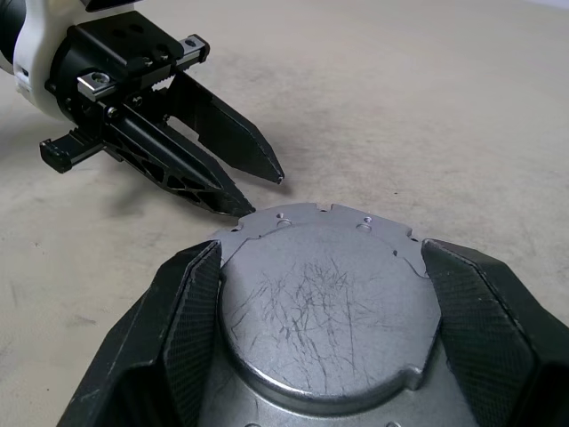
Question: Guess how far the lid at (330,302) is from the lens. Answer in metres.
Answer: Roughly 0.09 m.

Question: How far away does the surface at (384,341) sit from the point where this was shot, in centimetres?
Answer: Roughly 8 cm.

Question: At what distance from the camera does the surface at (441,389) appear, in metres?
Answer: Roughly 0.08 m.

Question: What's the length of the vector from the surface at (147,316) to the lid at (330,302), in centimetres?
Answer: Roughly 4 cm.

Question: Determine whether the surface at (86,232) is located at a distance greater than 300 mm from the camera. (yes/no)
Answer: No.

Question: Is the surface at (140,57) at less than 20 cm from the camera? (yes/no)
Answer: Yes.

